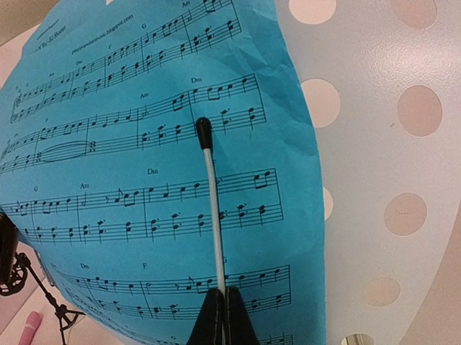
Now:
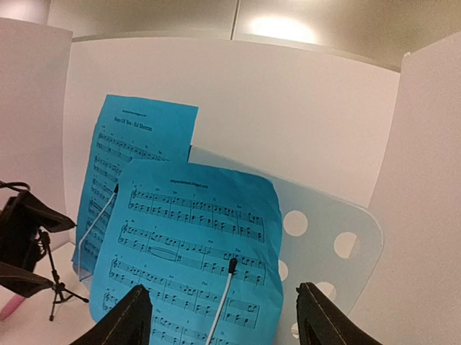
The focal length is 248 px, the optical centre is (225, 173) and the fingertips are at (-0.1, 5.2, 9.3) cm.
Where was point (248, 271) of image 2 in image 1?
[226, 109]
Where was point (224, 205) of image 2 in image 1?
[160, 23]
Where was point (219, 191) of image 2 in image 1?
[151, 7]
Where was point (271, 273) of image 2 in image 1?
[272, 84]
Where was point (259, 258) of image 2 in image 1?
[241, 71]
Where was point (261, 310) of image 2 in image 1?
[282, 176]
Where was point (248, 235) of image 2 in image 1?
[210, 41]
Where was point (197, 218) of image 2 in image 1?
[117, 74]
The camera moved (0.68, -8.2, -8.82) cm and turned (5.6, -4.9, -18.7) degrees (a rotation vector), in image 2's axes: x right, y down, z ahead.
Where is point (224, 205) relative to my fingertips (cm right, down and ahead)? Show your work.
Same point in image 1: (160, 23)
Lens distortion: large, but it mostly cancels out here
Corrected for the turn = (160, 23) rotated by (-5.6, 4.9, 18.7) degrees = (229, 47)
Parallax in y = 47 - 205 = -158 px
Pixels from centre = 47 - 173 = -126 px
Depth = (focal length · move down - pixels from centre · move ahead) / parallax = (248 · (-8.2) - (-126) · (-8.82)) / (-158) = (-2033.6 - 1111.32) / (-158) = -3144.92 / (-158) = 19.9 cm
Right of the camera = (x - centre x) · depth / focal length = (224 - 225) · 19.9 / 248 = -0.1 cm
Down from the camera = (y - centre y) · depth / focal length = (205 - 173) · 19.9 / 248 = 2.6 cm
From the fingertips = (right, down, depth) - fingertips = (-0.1, 2.6, 19.9) - (-0.1, 5.2, 9.3) = (0.0, -2.6, 10.6) cm
Is that point where the fingertips would close? no
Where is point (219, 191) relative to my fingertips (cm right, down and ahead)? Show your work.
Same point in image 1: (151, 7)
Lens distortion: too large to triangulate
Depth ≈ 20.4 cm
Right of the camera = (x - centre x) · depth / focal length = (219 - 225) · 20.4 / 248 = -0.5 cm
Down from the camera = (y - centre y) · depth / focal length = (191 - 173) · 20.4 / 248 = 1.5 cm
From the fingertips = (right, down, depth) - fingertips = (-0.5, 1.5, 20.4) - (-0.1, 5.2, 9.3) = (-0.4, -3.7, 11.1) cm
Is that point where the fingertips would close? no
